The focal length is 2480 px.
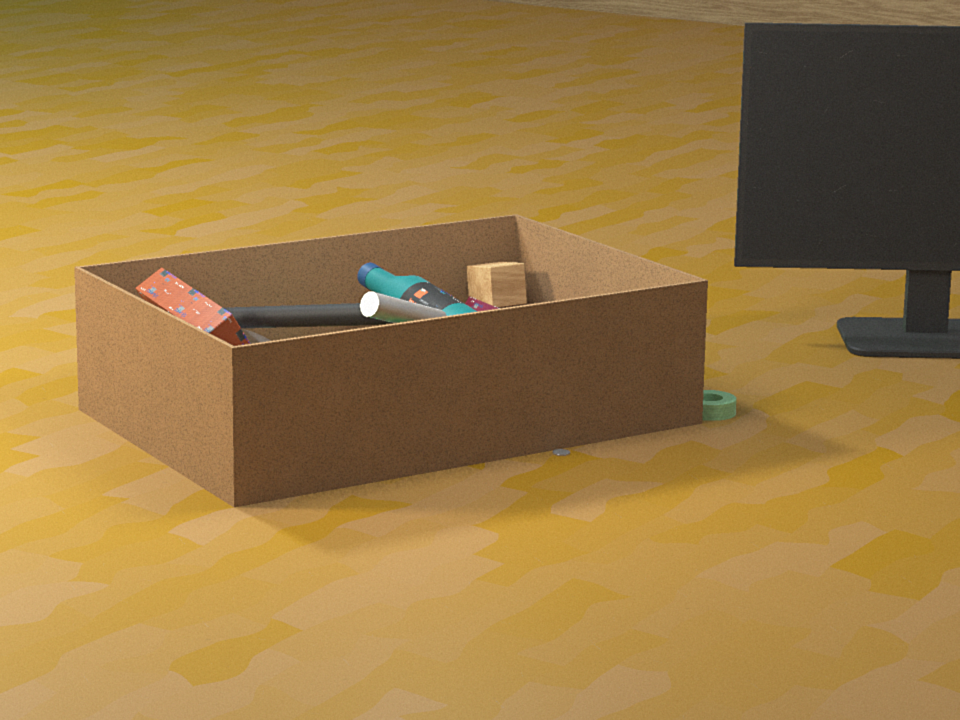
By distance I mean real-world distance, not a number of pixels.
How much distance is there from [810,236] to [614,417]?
1.752 ft

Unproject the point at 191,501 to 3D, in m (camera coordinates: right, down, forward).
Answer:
(-0.298, 0.146, 2.562)

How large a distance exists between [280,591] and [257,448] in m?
0.26

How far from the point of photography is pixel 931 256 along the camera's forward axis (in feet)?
10.46

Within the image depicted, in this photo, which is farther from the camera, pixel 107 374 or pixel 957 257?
pixel 957 257

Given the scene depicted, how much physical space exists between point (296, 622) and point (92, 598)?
0.20 meters

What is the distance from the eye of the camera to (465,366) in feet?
8.72

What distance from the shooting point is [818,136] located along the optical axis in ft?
10.33

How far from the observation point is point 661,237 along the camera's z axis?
3793mm

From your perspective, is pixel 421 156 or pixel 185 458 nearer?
pixel 185 458

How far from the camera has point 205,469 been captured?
8.506 ft

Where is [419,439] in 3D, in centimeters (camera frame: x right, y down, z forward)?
(-6.5, 8.5, 264.8)

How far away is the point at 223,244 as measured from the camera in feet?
12.15

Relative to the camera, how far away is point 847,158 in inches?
124.23

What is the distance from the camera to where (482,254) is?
3115 millimetres

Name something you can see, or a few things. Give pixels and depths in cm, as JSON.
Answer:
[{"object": "cube", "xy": [497, 283], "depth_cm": 304.5}]

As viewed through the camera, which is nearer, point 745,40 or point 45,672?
point 45,672

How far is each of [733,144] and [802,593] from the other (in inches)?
90.91
